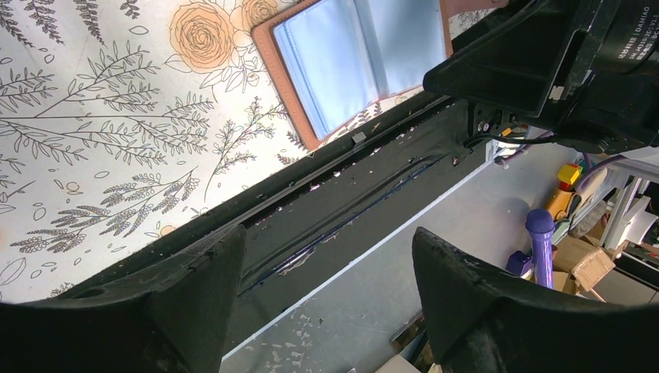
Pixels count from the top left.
The scene depth at the point at x=476, y=17 is 34.4 cm.
The distance between the lens and the point at x=285, y=219 is 30.7 cm.
Along the camera's viewing axis, the point at x=507, y=34 is 20.8 cm out.
Checking the point at x=61, y=162 against the point at x=616, y=269, the farther from the camera turns out to be the point at x=616, y=269.
Of the pair the point at x=542, y=67 and the point at x=415, y=211, the one farther out is the point at x=415, y=211.
